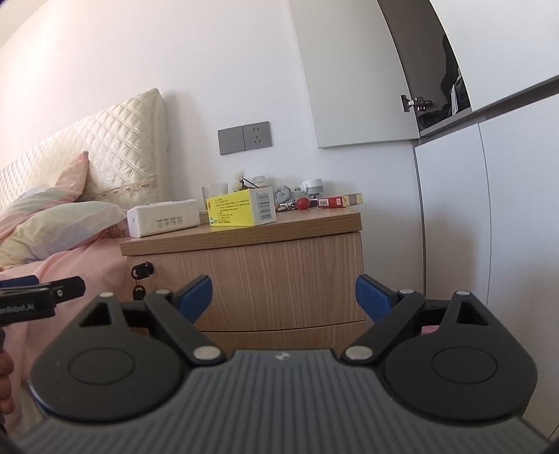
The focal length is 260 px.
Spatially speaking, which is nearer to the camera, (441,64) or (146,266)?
(146,266)

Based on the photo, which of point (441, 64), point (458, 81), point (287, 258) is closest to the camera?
point (287, 258)

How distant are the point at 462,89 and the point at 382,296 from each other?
0.719 m

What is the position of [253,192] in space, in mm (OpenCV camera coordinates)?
(-43, -33, 358)

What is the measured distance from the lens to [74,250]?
0.417 m

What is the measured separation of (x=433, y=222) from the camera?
72.2cm

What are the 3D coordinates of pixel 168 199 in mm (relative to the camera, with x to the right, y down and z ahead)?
(-379, -56, 792)

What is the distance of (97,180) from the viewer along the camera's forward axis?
2.316 feet

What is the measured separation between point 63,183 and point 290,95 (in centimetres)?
81.6

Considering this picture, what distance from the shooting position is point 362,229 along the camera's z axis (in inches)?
32.15

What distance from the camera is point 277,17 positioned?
29.89 inches

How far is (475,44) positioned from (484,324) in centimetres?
55.3

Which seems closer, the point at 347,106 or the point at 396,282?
the point at 347,106

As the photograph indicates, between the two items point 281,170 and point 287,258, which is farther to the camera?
point 281,170

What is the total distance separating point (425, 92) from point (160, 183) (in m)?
0.933

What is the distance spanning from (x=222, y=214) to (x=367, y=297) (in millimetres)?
352

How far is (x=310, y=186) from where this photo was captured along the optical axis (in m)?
0.747

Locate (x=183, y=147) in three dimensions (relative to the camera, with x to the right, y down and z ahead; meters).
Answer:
(-0.348, -0.236, 0.826)

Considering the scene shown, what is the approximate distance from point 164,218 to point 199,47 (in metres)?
0.720

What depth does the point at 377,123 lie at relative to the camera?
2.489 ft

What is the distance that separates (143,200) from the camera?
2.320 ft

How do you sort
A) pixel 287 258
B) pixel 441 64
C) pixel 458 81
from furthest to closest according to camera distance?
pixel 441 64, pixel 458 81, pixel 287 258

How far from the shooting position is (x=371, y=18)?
711 mm
